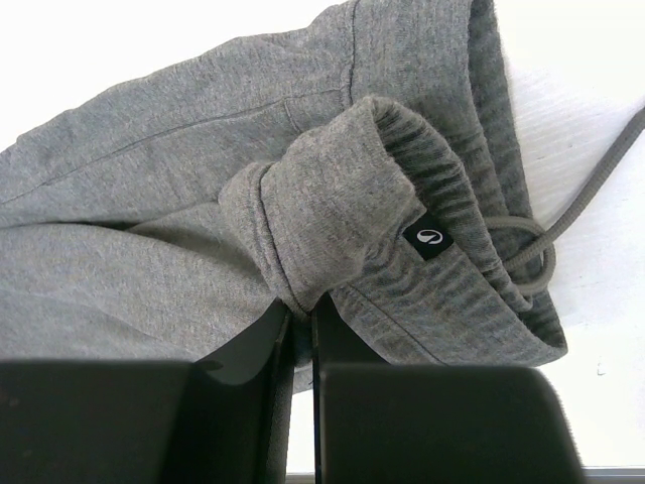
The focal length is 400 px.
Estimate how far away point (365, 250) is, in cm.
13.0
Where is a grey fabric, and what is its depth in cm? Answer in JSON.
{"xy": [252, 173], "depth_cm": 13.9}
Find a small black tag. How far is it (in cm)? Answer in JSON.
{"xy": [426, 236], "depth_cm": 15.8}
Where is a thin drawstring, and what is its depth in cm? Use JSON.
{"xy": [542, 247], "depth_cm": 18.4}
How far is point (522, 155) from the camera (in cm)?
17.6
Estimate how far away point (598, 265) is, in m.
0.19
